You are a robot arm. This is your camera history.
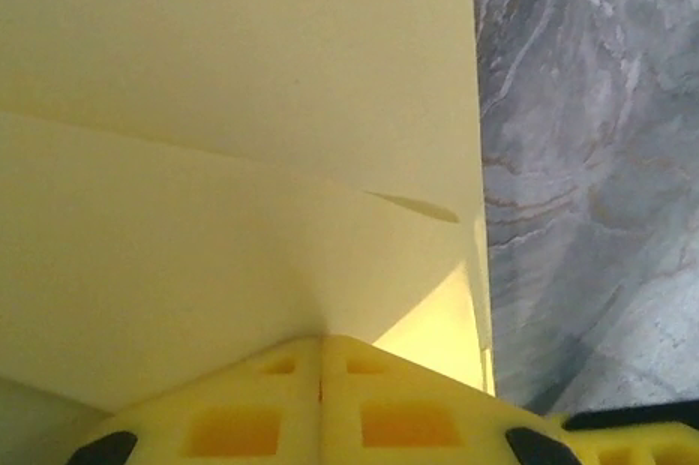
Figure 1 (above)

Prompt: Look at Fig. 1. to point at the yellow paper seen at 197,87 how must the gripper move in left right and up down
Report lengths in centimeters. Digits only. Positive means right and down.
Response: (-1.3, -5.0)

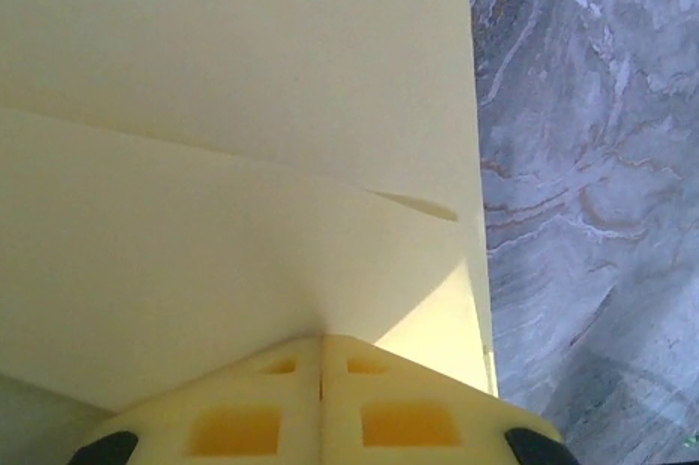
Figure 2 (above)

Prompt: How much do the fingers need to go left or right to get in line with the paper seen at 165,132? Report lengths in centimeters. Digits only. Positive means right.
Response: -1.7

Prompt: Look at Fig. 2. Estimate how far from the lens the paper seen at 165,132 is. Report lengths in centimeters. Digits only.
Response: 6.5

